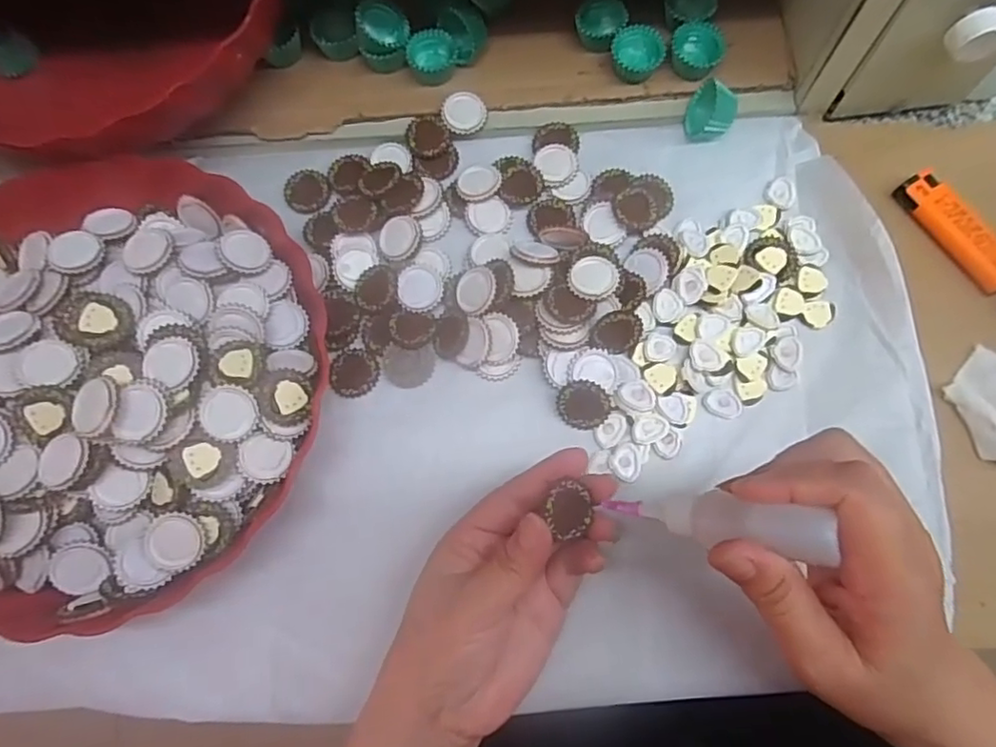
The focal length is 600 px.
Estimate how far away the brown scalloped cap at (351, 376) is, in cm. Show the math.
Opposite edges: (329, 373), (379, 373)
Real size ≈ 2.8 cm
Size in pixels = 379 - 329 = 50 px
Depth = focal length × real size / size in pixels = 600 × 2.8 / 50 = 33.6 cm
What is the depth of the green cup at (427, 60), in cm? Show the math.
Opposite edges: (430, 28), (430, 85)
Real size ≈ 3.6 cm
Size in pixels = 85 - 28 = 57 px
Depth = focal length × real size / size in pixels = 600 × 3.6 / 57 = 37.9 cm
